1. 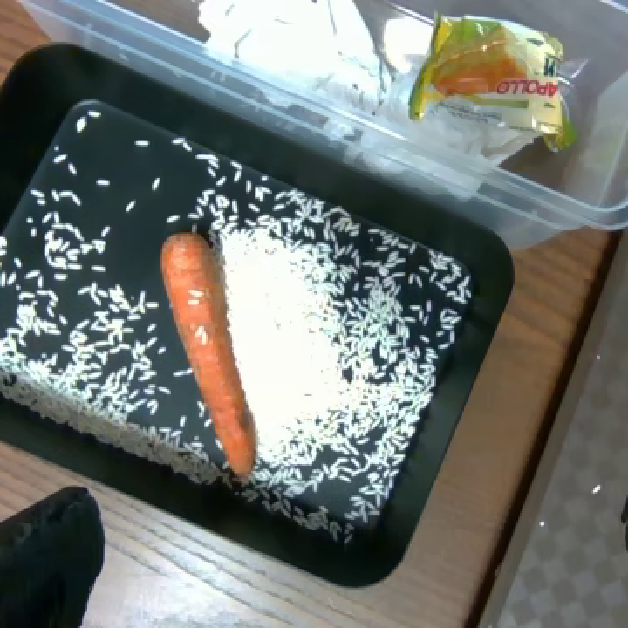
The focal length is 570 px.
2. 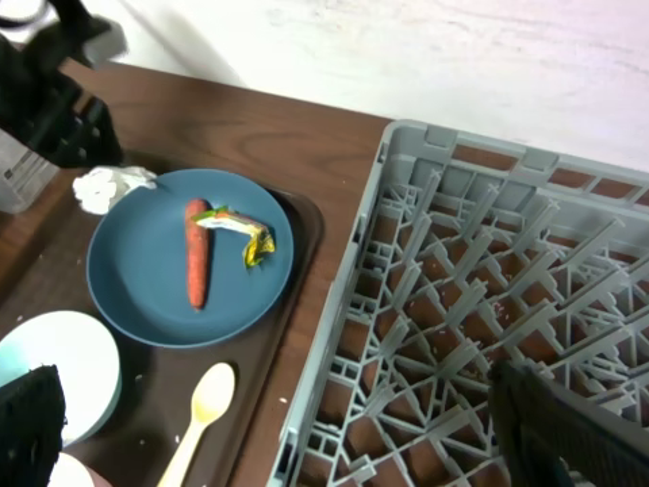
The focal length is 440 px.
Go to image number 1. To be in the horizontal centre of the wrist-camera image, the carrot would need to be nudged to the right.
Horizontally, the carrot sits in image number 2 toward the left.
